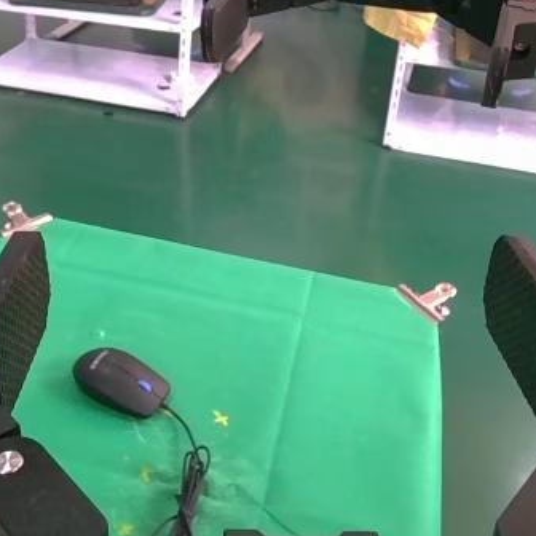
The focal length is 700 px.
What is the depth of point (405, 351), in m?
0.830
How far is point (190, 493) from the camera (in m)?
0.657
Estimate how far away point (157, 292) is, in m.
0.896
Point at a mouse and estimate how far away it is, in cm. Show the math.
Position in the image: (117, 380)
Edges: (80, 357), (160, 406)
Apparent size = sqrt((160 - 80)**2 + (406 - 357)**2) = 94 px
Physical size ~ 10.5 cm
Distance from the camera = focal length * physical size / apparent size = 700 * 10.5 / 94 = 78.2 cm
